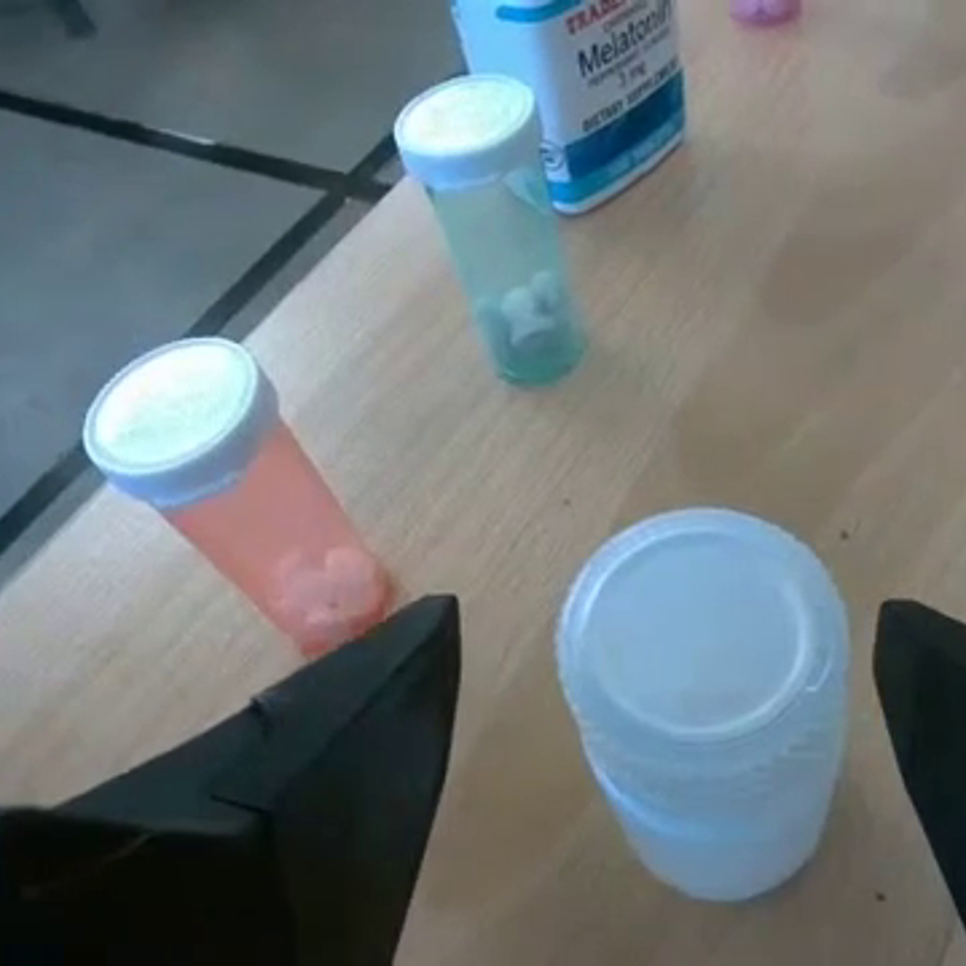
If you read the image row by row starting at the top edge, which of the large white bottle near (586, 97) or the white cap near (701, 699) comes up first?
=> The large white bottle.
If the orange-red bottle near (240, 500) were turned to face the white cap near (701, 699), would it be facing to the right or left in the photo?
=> Right.
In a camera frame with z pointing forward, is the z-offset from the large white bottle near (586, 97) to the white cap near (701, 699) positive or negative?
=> Negative.
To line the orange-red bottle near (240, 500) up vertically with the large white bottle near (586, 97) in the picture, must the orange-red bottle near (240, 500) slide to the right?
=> Yes.
